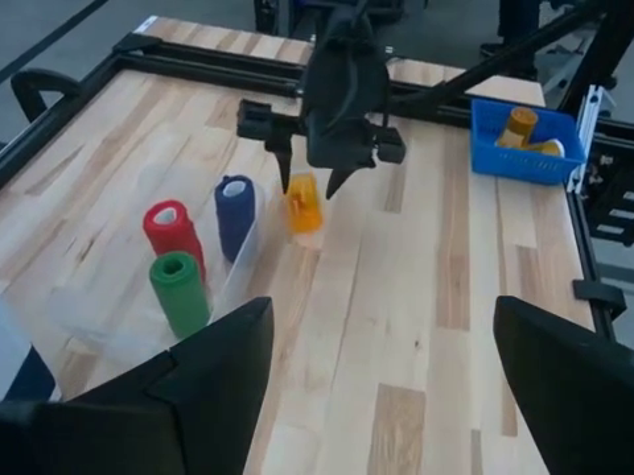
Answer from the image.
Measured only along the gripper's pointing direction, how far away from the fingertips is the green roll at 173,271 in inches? 9.1 inches
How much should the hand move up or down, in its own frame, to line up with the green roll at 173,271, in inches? down: 3.6 inches
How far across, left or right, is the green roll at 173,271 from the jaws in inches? left: 6.3 inches
